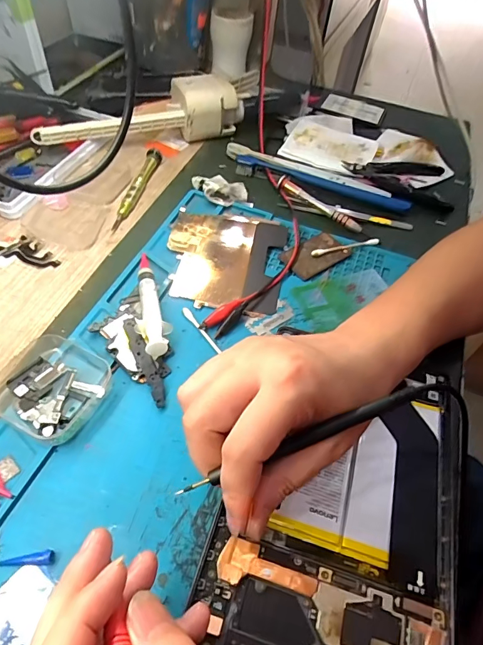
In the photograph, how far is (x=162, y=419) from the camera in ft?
0.86

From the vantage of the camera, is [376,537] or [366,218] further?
[366,218]

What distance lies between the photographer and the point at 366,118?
0.54m

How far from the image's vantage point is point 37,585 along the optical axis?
0.655 ft

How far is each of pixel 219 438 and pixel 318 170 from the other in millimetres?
343

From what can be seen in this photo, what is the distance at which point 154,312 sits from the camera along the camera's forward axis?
0.30 m

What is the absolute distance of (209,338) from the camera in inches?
12.00

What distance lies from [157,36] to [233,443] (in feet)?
1.78

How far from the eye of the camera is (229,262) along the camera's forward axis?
1.143ft

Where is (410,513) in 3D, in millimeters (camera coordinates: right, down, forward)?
(98, 110, 234)

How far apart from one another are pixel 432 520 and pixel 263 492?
0.11 m

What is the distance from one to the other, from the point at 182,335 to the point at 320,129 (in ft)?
1.08

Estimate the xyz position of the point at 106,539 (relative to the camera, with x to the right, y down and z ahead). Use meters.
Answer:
(-0.057, 0.092, 0.170)

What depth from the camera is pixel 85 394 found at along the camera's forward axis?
0.864 ft

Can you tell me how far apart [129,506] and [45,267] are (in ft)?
0.70

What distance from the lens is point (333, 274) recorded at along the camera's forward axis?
0.36 meters

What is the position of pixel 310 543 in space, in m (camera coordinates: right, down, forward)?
(0.037, 0.121, 0.221)

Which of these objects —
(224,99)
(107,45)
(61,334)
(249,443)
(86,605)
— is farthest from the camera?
(107,45)

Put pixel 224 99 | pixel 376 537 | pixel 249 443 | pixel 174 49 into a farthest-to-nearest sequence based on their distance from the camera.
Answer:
pixel 174 49 → pixel 224 99 → pixel 376 537 → pixel 249 443

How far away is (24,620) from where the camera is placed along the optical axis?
0.19 meters

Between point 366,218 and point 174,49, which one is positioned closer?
point 366,218

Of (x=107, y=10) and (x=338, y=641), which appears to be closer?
(x=338, y=641)

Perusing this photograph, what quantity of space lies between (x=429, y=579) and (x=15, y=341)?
302 millimetres
